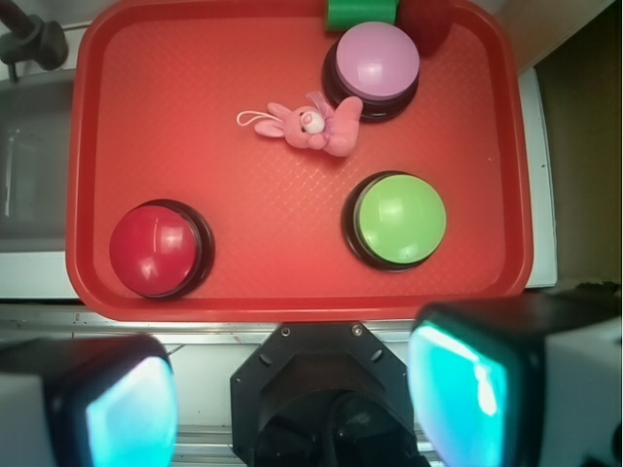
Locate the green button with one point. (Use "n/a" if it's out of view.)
(x=399, y=220)
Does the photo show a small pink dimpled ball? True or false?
False
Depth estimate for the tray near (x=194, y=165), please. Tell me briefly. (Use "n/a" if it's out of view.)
28.5 cm from the camera.
